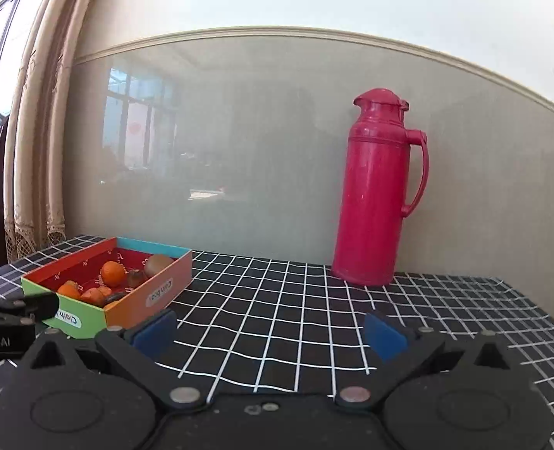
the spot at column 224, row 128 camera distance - 64.9 cm
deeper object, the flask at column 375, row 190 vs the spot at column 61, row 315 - the flask at column 375, row 190
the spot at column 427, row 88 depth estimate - 57.5 cm
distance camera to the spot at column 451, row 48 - 54.8 cm
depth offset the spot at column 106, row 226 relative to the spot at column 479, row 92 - 17.3 cm
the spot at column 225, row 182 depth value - 67.0 cm
